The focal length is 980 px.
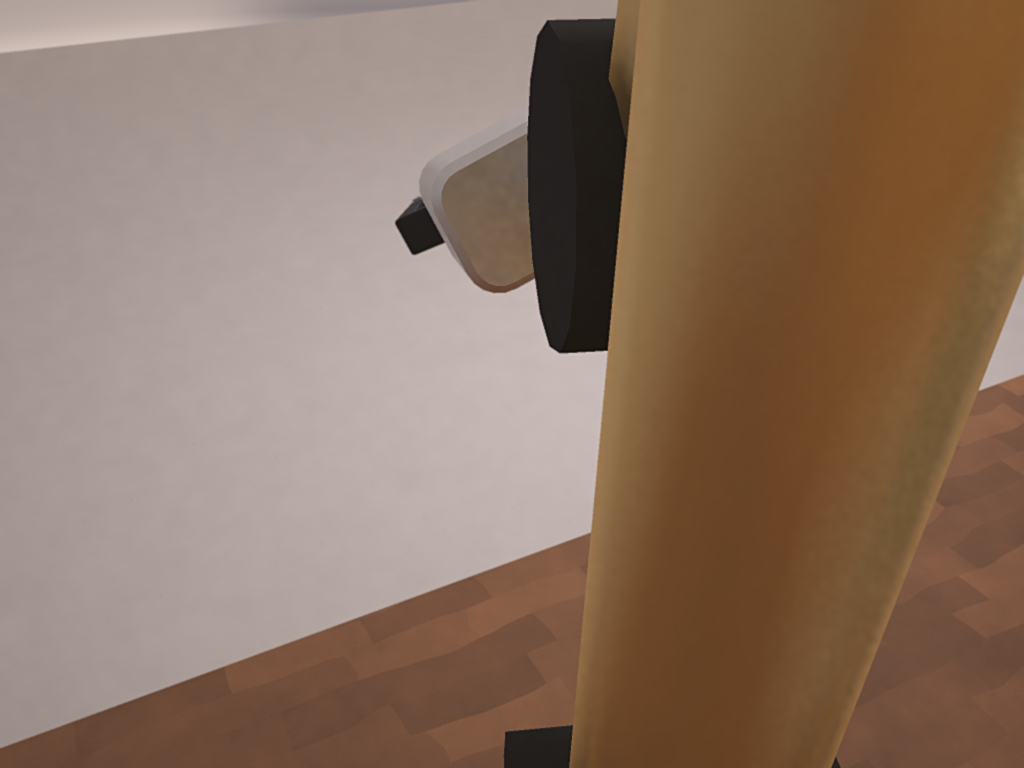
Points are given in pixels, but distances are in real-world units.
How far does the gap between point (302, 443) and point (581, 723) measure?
1541 millimetres

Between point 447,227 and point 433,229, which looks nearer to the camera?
point 447,227

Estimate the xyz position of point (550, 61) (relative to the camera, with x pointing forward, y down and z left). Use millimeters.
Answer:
(250, -82, -10)

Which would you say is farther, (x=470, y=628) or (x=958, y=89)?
(x=470, y=628)

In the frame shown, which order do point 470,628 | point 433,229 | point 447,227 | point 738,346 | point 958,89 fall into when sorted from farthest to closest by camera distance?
point 470,628
point 433,229
point 447,227
point 738,346
point 958,89

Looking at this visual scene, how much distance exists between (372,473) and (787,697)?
4.942 ft

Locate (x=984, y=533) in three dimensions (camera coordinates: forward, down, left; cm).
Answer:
(62.6, 9.5, -30.1)

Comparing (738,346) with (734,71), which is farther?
(738,346)

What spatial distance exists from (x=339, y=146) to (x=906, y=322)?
301.6 cm

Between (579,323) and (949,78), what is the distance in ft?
0.43

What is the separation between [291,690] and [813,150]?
1.516 feet

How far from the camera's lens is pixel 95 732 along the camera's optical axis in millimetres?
497

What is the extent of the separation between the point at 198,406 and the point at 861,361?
1809 millimetres

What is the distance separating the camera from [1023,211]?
5.46 inches

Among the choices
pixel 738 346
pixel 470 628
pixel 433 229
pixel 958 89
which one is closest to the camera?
pixel 958 89

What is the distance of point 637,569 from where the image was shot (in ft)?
0.65

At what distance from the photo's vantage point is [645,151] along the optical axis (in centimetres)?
15.4

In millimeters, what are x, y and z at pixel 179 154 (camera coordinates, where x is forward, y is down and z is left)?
(2948, -688, 997)

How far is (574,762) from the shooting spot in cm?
27.1

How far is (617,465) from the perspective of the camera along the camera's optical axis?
19.1cm

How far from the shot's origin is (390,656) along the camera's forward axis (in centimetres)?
53.9

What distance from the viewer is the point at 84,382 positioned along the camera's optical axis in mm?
1906

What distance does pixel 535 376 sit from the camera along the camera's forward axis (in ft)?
6.34
